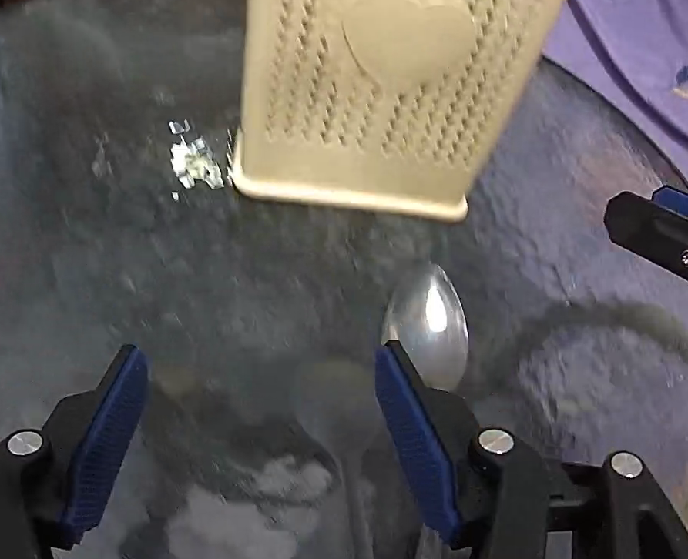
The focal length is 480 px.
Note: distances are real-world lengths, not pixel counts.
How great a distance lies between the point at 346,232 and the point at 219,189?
7.0 cm

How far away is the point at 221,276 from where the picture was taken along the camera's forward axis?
0.206m

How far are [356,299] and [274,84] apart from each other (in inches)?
4.04

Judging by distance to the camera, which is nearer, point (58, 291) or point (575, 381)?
point (58, 291)

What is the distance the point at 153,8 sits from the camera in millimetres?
386

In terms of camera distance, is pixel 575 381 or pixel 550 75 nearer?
pixel 575 381

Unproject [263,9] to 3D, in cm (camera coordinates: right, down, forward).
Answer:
(-2.9, -10.6, 16.2)

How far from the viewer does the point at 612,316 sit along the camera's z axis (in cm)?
24.9

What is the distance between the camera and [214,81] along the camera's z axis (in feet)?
1.019

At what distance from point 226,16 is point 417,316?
36.8 cm

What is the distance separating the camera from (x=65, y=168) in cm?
22.3

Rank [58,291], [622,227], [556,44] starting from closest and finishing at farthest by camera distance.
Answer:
[622,227] → [58,291] → [556,44]

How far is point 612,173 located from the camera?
1.199ft

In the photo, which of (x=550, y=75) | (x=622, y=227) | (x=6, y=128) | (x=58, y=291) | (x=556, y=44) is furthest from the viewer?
(x=556, y=44)

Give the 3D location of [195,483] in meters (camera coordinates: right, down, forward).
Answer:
(-0.048, 0.072, 0.147)

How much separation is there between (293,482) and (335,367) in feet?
0.168

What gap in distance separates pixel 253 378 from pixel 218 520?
5.8 cm

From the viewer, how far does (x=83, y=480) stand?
0.068 m

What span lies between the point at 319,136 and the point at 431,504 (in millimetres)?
177

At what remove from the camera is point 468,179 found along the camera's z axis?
24.7 centimetres

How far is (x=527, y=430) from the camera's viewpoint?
0.191 m

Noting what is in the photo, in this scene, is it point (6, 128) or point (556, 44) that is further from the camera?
point (556, 44)

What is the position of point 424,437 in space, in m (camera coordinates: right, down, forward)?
(0.016, 0.031, 0.087)
